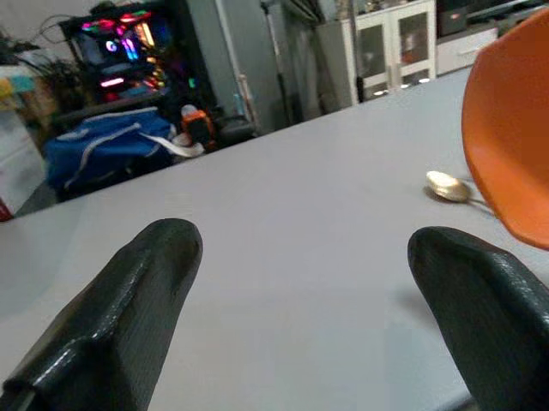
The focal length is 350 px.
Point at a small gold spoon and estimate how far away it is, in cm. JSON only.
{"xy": [446, 185], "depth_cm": 41.8}
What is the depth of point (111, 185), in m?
0.891
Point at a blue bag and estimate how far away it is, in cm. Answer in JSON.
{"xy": [112, 150], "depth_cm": 81.3}
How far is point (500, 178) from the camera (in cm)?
23.8
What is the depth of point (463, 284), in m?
0.077
